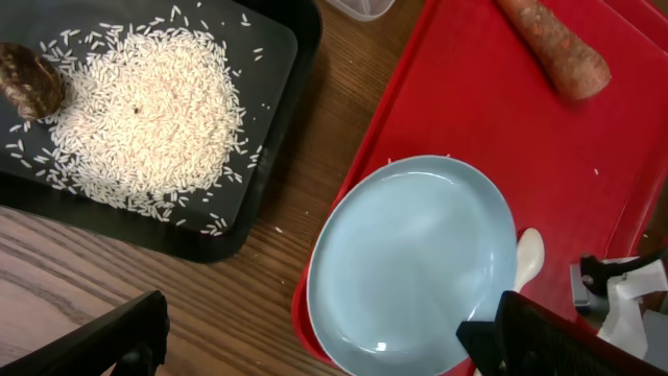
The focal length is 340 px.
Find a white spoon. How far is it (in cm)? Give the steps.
Position in the image: (527, 260)
Edges: (528, 281), (532, 228)
Size in the image = sqrt((532 - 528)**2 + (281 - 228)**2) = 53 px
Physical size ~ 4.9 cm
Distance from the camera = focal length * physical size / size in the image = 340 * 4.9 / 53 = 31.4 cm
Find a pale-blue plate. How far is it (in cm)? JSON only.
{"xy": [411, 260], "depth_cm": 28.8}
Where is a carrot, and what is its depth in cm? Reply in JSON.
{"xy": [559, 47], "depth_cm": 27.9}
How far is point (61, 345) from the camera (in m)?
0.06
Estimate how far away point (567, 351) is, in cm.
6.7
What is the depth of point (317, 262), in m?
0.26
